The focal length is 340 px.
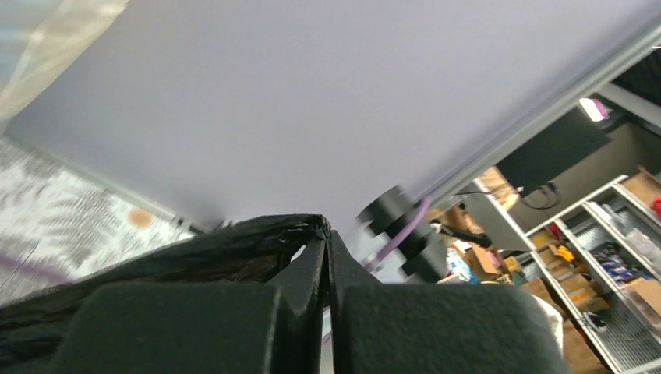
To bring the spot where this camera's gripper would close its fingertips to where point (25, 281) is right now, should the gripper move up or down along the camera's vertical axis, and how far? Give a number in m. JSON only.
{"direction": "down", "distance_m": 0.098}

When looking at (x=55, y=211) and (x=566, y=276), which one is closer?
(x=55, y=211)

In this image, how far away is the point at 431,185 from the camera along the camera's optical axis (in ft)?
2.403

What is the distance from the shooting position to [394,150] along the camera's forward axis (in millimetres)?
670

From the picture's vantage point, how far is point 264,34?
1.711ft

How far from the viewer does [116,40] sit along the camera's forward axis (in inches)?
19.99

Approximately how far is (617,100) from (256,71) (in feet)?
16.856

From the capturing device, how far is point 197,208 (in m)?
0.723

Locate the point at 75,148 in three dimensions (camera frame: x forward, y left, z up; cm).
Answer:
(60.1, 46.5, 7.6)

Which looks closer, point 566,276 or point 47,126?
point 47,126

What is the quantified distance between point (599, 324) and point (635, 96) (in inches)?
112.92

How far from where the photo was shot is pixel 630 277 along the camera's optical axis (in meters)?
2.900

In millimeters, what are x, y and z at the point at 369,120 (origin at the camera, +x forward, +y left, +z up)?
(626, -70, 131)

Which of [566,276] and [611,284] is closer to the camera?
[611,284]

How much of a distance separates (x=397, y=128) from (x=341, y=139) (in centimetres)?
10.9

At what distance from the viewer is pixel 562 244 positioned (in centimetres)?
352.0

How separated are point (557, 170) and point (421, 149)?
34.4cm

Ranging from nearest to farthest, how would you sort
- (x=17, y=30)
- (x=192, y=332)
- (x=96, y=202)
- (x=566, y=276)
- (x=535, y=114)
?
(x=192, y=332) < (x=17, y=30) < (x=96, y=202) < (x=535, y=114) < (x=566, y=276)

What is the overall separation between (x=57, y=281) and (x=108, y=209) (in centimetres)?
15.0

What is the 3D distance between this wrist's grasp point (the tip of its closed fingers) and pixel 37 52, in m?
0.402

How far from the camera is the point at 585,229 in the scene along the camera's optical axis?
11.368ft

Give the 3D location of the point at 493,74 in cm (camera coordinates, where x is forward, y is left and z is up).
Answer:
(58.7, -28.5, 20.5)

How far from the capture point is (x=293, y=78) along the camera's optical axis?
0.568m

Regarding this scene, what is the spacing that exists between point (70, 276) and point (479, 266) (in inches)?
138.70

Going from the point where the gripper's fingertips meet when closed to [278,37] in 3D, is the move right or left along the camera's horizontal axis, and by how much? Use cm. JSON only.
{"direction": "left", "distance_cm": 8.2}

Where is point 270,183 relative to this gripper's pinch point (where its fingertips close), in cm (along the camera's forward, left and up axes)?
(55.1, 12.6, 3.3)

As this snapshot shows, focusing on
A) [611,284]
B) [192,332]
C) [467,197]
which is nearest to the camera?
[192,332]
